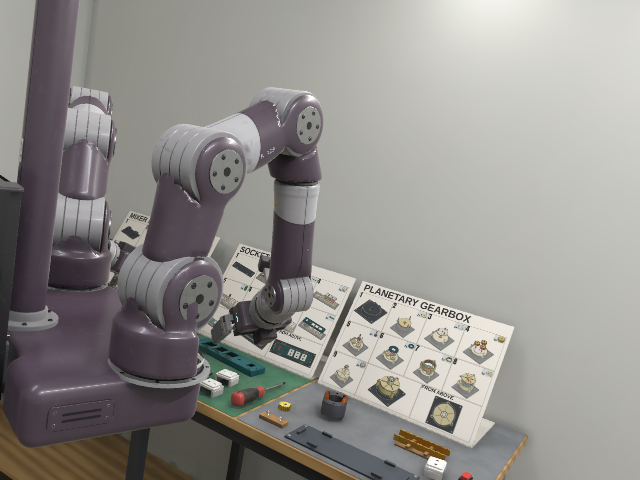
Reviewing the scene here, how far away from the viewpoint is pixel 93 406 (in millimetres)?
703

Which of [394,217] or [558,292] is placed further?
[394,217]

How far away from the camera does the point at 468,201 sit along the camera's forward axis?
1.547 metres

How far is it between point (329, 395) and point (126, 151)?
50.09 inches

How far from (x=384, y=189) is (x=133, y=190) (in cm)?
100.2

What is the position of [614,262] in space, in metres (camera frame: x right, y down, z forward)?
(0.676, 0.052, 1.377)

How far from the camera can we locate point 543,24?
143.5cm

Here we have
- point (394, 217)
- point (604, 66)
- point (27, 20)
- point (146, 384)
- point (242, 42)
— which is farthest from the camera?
point (27, 20)

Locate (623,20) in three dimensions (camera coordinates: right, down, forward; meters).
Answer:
(0.681, -0.493, 1.347)

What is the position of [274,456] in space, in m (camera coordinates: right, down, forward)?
(-0.097, 0.461, 1.277)

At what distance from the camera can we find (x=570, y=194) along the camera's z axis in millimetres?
1420

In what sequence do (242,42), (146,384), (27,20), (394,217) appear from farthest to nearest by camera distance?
(27,20) → (242,42) → (394,217) → (146,384)

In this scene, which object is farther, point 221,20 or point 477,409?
point 221,20

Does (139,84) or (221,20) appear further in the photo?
(139,84)

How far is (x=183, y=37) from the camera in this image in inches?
79.81

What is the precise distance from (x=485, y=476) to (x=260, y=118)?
90.0 centimetres

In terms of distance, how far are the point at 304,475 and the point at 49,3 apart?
3.187ft

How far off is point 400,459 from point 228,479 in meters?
0.862

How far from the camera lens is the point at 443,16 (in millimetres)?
1560

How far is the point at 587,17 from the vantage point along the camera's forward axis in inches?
54.51

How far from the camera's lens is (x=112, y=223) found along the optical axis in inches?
88.56

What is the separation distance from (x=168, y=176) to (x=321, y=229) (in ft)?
3.536

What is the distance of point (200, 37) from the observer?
6.524 feet
